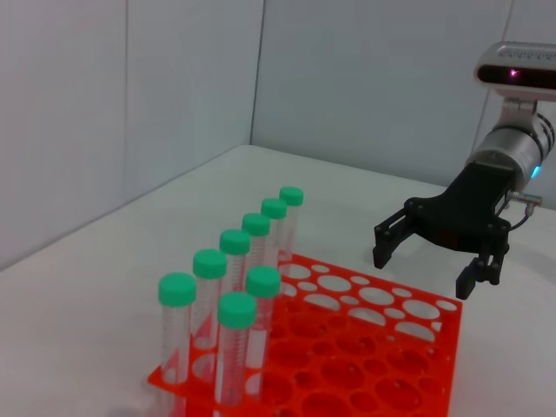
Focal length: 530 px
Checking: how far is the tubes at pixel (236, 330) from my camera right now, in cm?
28.4cm
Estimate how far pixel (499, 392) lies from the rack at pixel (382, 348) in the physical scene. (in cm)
11.8cm
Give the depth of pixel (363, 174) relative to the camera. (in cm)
89.8cm
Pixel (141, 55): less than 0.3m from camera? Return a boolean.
false
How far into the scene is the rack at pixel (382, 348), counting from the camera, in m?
0.390m
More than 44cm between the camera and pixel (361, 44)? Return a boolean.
true
